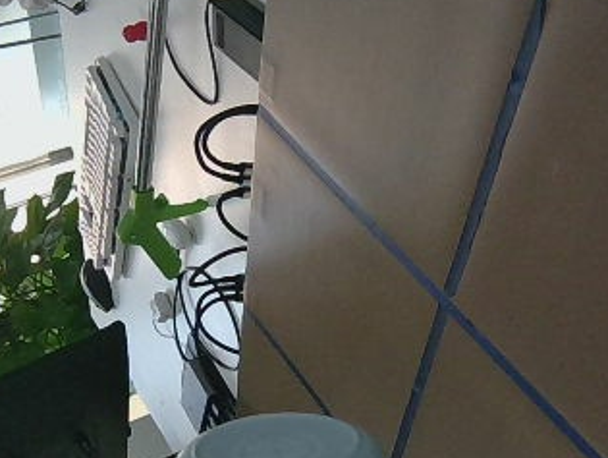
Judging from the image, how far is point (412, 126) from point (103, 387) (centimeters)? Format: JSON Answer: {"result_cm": 71.4}
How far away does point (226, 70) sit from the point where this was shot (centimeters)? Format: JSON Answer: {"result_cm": 92.3}
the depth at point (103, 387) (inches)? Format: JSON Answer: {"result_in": 45.0}
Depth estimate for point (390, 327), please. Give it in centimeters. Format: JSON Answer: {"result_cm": 66.6}
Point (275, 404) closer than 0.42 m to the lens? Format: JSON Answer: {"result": false}
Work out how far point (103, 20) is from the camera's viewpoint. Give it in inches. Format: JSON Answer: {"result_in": 46.8}
